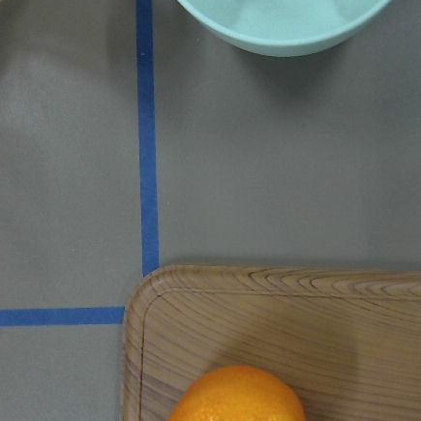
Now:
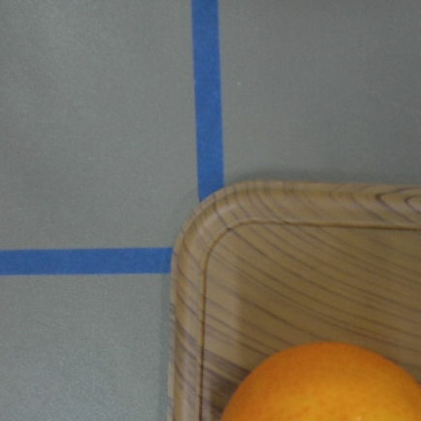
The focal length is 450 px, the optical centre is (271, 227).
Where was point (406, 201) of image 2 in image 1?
[266, 277]
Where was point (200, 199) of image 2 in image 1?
[143, 275]
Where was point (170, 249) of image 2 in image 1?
[123, 307]
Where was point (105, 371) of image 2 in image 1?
[79, 390]
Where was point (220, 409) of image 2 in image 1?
[153, 412]
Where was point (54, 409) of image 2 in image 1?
[44, 418]
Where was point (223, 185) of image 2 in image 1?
[158, 266]
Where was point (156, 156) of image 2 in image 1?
[115, 248]
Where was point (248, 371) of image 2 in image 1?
[170, 386]
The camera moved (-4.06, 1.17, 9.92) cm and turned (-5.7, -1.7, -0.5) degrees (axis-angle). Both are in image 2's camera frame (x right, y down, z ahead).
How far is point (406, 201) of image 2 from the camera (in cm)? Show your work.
Same point in image 1: (266, 277)
Lens distortion: small
Without the rotation = (266, 277) rotated by (5.7, 1.7, 0.5) degrees = (279, 232)
Parallax in x = 279 - 406 = -127 px
Pixels from centre = 279 - 271 = 8 px
Depth = (focal length × move right - pixels from centre × move ahead) / parallax = (450 × (-4.06) - 8 × 9.92) / (-127) = (-1827 - 79.36) / (-127) = -1906.36 / (-127) = 15.0 cm
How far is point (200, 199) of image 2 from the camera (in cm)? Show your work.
Same point in image 1: (143, 275)
Lens distortion: small
Without the rotation = (143, 275) rotated by (5.7, 1.7, 0.5) degrees = (158, 229)
Parallax in x = 158 - 200 = -42 px
Pixels from centre = 158 - 271 = -113 px
Depth = (focal length × move right - pixels from centre × move ahead) / parallax = (450 × (-4.06) - (-113) × 9.92) / (-42) = (-1827 - (-1120.96)) / (-42) = -706.04 / (-42) = 16.8 cm
